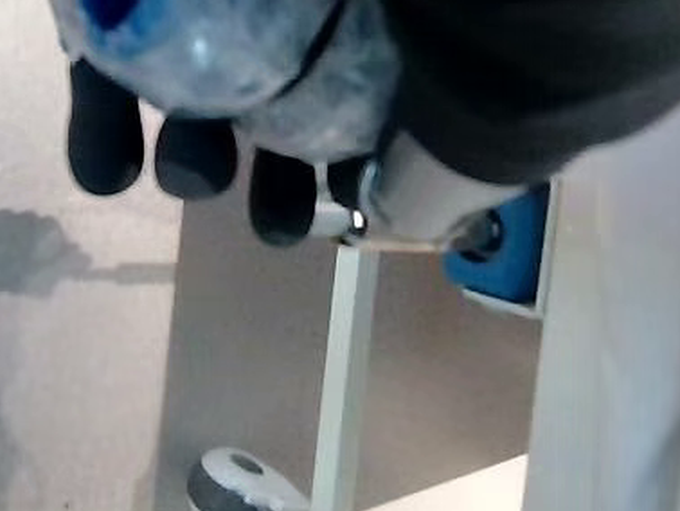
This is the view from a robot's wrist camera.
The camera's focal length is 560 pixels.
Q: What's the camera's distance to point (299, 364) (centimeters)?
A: Roughly 74.6 cm.
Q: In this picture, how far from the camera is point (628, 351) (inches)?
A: Roughly 10.2 in.
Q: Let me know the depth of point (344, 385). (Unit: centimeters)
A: Roughly 53.9 cm.
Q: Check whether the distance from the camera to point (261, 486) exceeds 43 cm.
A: Yep.
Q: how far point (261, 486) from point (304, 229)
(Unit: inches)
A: Roughly 20.7 in.
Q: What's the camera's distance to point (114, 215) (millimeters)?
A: Roughly 551 mm.
